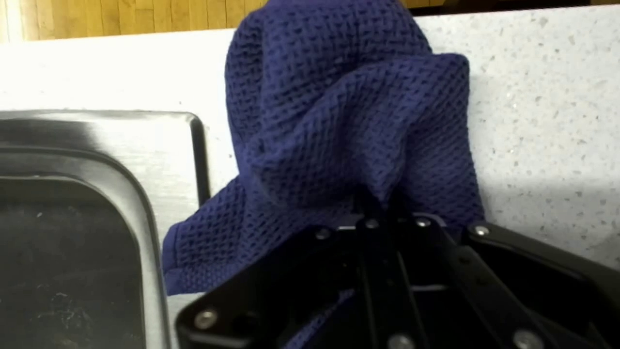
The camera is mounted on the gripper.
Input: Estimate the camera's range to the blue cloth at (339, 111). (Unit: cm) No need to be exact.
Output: Looking through the camera, the blue cloth at (339, 111) is about 14 cm away.
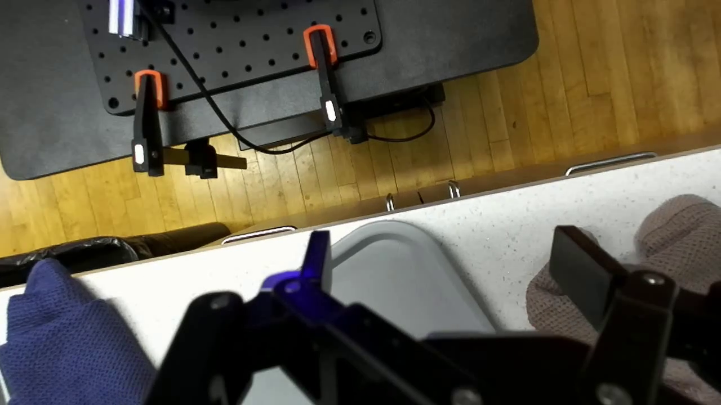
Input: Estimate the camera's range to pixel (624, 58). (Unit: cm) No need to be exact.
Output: Looking through the camera, pixel (624, 58) is about 117 cm away.
